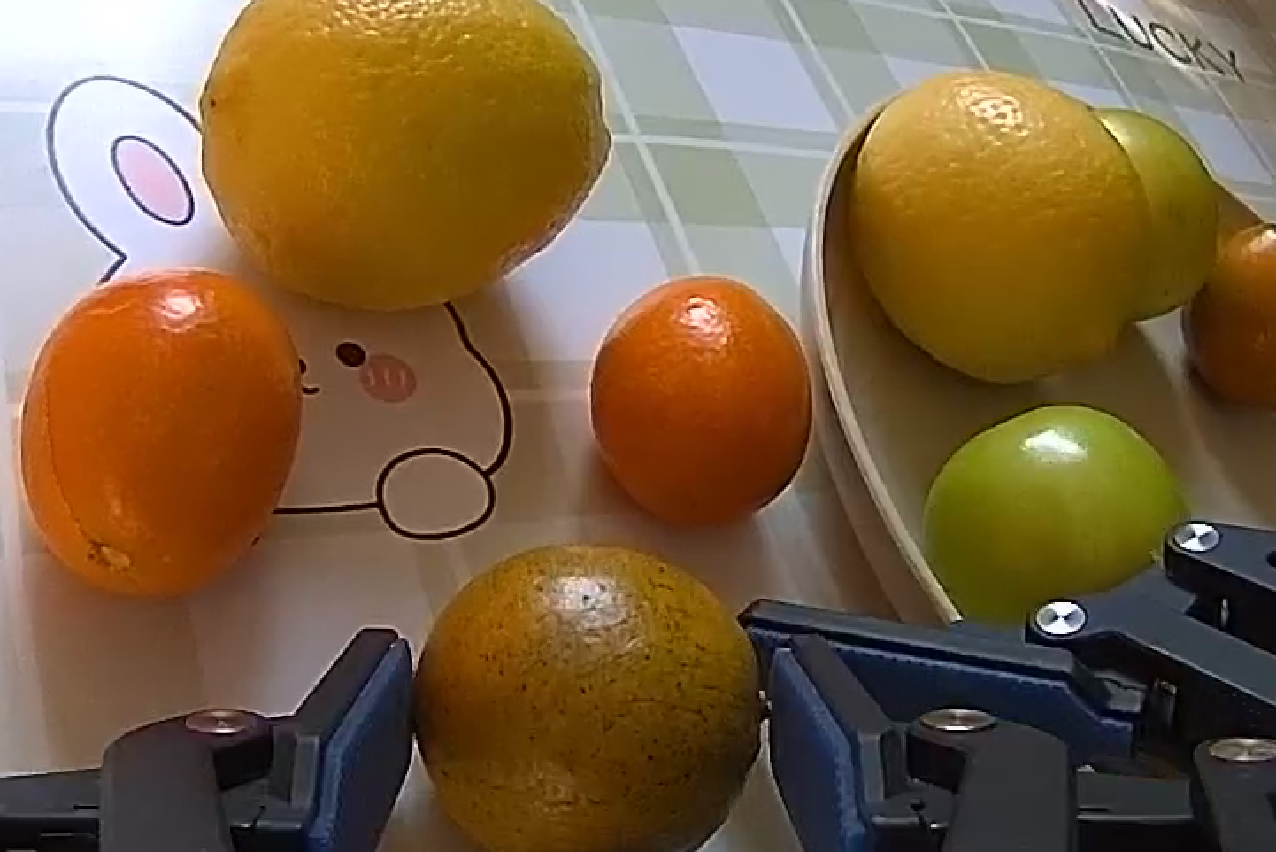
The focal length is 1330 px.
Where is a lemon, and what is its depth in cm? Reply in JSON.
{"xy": [399, 116], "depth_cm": 17.6}
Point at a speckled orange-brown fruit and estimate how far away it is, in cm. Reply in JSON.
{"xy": [586, 684], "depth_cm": 13.7}
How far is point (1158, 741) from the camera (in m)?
0.16
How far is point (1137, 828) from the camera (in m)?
0.09
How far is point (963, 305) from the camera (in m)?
0.23
